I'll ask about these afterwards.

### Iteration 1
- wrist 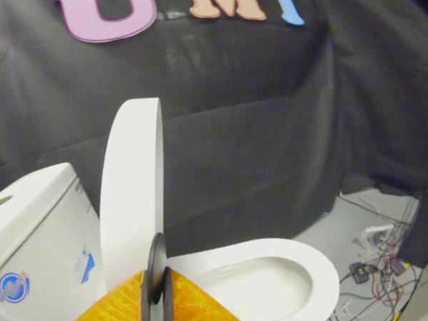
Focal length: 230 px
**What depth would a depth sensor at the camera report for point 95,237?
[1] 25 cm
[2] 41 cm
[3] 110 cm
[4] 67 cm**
2

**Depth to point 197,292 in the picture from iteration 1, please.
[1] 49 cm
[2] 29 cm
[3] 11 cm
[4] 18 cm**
3

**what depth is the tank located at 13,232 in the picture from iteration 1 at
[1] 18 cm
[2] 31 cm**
1


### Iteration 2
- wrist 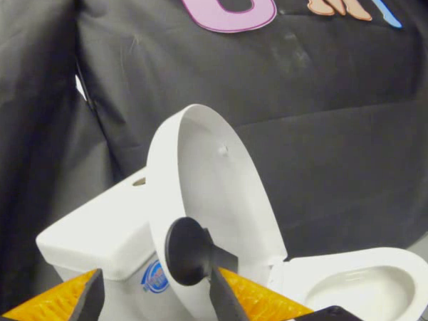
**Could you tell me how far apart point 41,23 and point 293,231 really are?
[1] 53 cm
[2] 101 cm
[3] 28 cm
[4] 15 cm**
2

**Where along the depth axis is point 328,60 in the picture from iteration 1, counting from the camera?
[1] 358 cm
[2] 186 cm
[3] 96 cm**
3

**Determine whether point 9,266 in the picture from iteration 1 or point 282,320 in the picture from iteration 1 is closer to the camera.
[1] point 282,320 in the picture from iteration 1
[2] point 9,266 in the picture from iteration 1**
2

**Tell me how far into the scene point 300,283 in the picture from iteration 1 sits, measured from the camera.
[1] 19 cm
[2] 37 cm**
2

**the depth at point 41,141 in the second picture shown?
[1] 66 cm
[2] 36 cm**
2

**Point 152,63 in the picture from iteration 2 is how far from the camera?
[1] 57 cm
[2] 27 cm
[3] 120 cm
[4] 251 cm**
1

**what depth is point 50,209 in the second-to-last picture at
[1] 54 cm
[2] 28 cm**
2

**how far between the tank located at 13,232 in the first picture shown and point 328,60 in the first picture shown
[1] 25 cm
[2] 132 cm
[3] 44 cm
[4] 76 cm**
2

